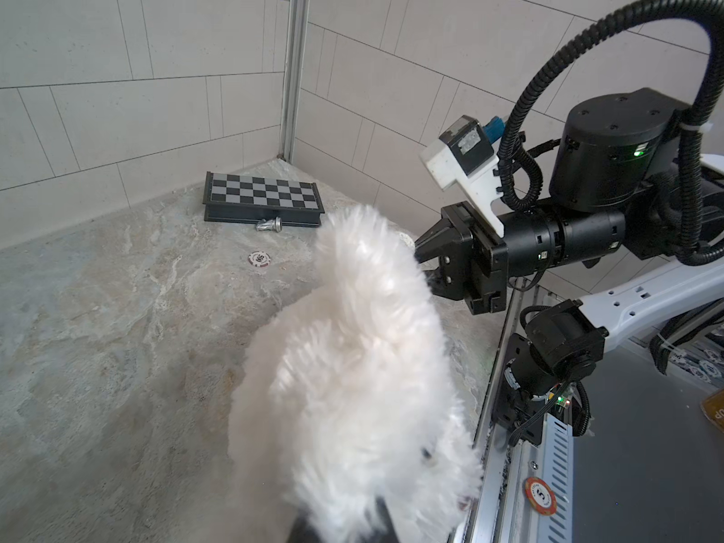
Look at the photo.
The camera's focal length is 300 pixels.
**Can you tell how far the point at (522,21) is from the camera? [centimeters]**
59.0 cm

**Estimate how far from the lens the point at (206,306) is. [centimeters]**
46.1 cm

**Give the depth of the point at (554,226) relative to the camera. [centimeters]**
27.4 cm

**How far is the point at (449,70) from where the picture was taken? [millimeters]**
670 mm

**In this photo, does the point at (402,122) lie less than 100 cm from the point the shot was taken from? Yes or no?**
yes

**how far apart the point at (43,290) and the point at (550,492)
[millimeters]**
745 mm

